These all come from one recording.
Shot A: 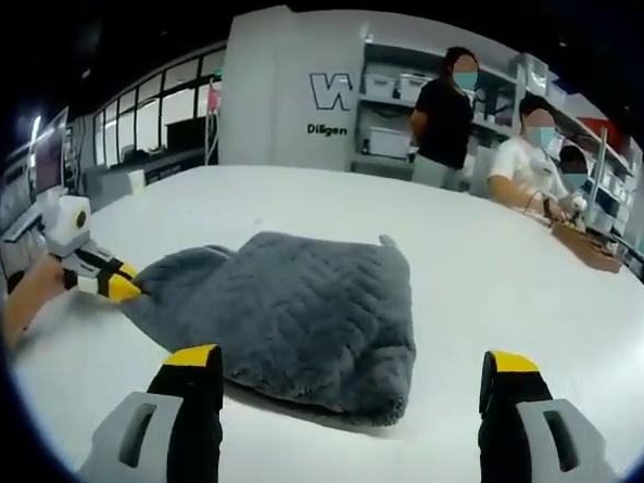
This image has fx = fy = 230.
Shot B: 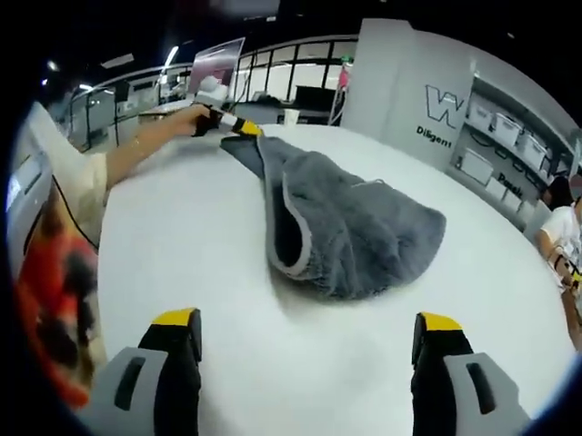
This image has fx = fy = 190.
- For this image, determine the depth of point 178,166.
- 338 mm
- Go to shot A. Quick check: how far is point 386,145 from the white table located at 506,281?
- 2005 mm
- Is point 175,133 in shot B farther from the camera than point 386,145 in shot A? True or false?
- false
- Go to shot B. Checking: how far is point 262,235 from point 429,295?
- 207 mm
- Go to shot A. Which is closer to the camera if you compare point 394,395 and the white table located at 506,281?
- point 394,395
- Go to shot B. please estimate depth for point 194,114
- 328 mm
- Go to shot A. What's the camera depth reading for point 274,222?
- 440 mm
